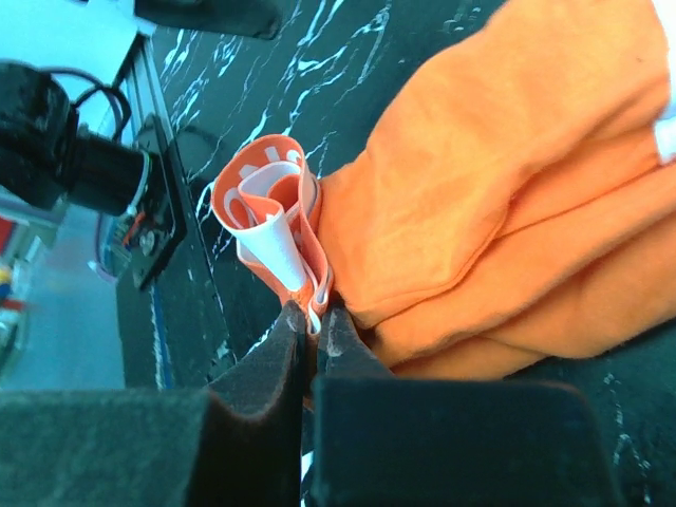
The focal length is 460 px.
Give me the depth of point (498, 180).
Approximately 0.116m
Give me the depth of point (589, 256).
Approximately 0.104m
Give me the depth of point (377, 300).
Approximately 0.128m
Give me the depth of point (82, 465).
Approximately 0.030m
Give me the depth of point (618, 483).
Approximately 0.029m
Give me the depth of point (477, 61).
Approximately 0.131m
